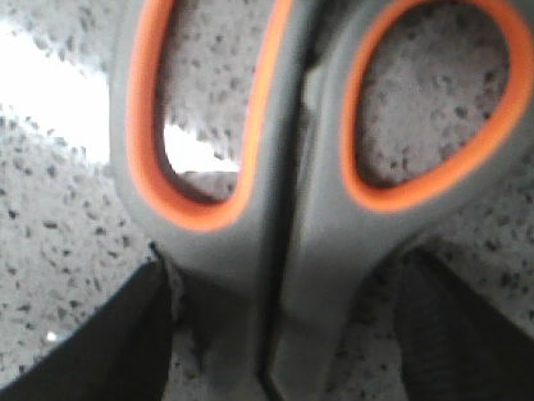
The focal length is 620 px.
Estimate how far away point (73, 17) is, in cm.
12.1
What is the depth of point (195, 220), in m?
0.116
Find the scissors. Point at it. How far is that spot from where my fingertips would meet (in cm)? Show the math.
Where the fingertips would meet: at (295, 302), depth ≈ 11.7 cm
Scissors: at (274, 260), depth ≈ 11.9 cm
Ahead = object depth - fingertip depth = 11.9 - 11.7 = 0.2 cm
Right of the fingertips ≈ -0.4 cm
Down from the fingertips ≈ -0.7 cm
Distance = sqrt(ahead^2 + right^2 + down^2) = sqrt(0.2^2 + (-0.4)^2 + (-0.7)^2) = 0.8 cm
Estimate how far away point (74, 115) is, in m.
0.123
